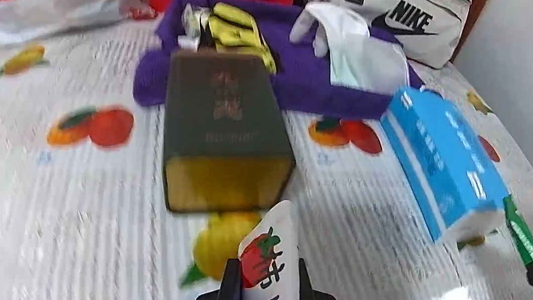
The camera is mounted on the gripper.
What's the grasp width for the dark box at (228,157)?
Something like 8 cm.
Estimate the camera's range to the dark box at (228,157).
Around 17 cm.
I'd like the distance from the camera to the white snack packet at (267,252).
It's 11 cm away.
